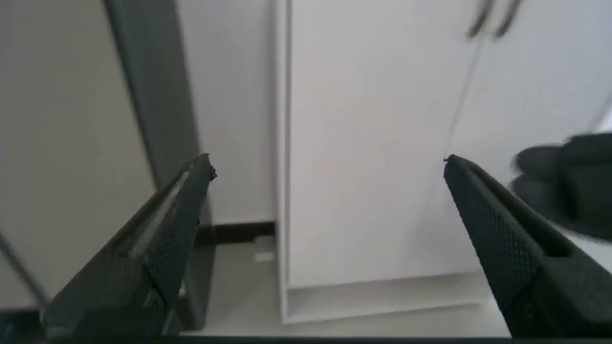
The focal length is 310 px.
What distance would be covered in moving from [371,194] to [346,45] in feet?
0.575

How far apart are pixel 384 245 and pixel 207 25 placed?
381 millimetres

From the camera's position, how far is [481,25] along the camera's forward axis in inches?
10.65

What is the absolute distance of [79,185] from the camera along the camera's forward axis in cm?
29.9

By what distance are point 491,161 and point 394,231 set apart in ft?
0.479

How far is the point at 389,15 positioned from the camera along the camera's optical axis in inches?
9.98

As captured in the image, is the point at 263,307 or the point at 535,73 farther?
the point at 263,307

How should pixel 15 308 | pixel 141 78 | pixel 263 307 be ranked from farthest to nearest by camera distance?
pixel 263 307 > pixel 15 308 > pixel 141 78

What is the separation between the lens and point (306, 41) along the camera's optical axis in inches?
9.99

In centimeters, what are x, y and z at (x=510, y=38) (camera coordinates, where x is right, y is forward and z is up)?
(18.8, 28.3, 12.4)

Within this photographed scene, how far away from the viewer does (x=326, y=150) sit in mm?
321

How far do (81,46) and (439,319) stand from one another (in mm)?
616

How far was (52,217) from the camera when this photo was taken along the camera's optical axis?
31.6cm

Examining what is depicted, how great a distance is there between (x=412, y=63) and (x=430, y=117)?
6.4cm

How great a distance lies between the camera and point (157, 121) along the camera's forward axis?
0.315 meters

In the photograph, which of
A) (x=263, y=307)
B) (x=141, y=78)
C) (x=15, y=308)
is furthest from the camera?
(x=263, y=307)

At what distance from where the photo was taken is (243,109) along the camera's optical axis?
1.600 feet

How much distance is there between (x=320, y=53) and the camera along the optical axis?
26.2cm

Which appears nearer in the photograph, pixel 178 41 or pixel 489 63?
pixel 489 63

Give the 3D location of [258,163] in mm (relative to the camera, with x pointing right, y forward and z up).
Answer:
(-82, 550, 18)

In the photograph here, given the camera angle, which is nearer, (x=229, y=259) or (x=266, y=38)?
(x=266, y=38)

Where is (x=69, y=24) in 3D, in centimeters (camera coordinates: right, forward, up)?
(-16.6, 21.8, 10.5)
